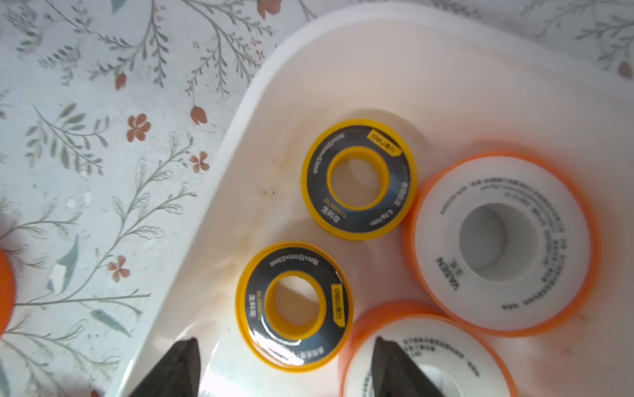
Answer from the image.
Q: I'd like the distance from the camera to the storage box at (459, 53). In inches, please. Round it. Tell me briefly.
A: Estimated at 4 in.
Q: I'd like the distance from the camera to the black-ringed spool at (258, 312). In inches, please. Round it. Tell me briefly.
A: Estimated at 6 in.
Q: I'd like the distance from the camera to the surface at (206, 322). In inches, please. Round it. Tell me briefly.
A: Estimated at 6 in.
